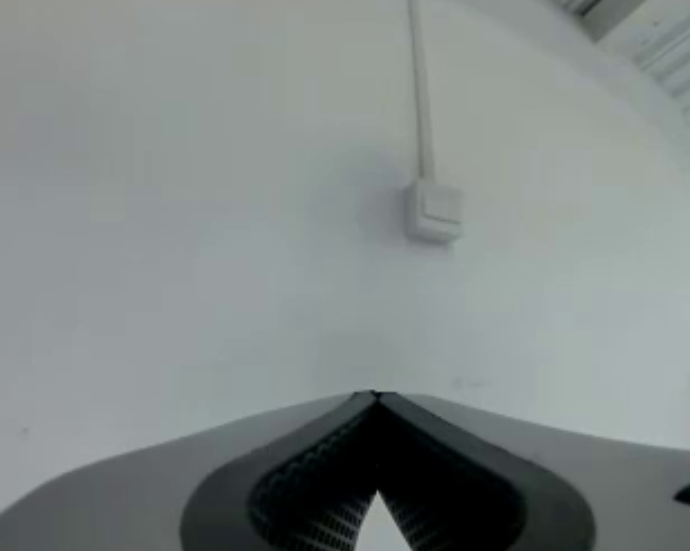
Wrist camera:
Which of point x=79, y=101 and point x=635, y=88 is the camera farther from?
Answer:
Between point x=79, y=101 and point x=635, y=88, the more distant from the lens is point x=635, y=88.
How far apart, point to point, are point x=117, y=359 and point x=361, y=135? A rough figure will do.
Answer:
In the real scene, point x=117, y=359 and point x=361, y=135 are separated by 48 centimetres, point to point.
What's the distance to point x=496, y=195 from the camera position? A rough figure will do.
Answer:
Point x=496, y=195 has a depth from the camera of 59 centimetres.
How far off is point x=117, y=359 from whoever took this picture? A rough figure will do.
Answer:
Point x=117, y=359 sits 37 centimetres from the camera.
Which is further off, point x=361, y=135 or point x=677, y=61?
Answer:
Out of point x=361, y=135 and point x=677, y=61, the one further from the camera is point x=677, y=61.
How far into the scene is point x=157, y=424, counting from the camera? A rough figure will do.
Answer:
The distance between the camera and point x=157, y=424 comes out to 37 centimetres.
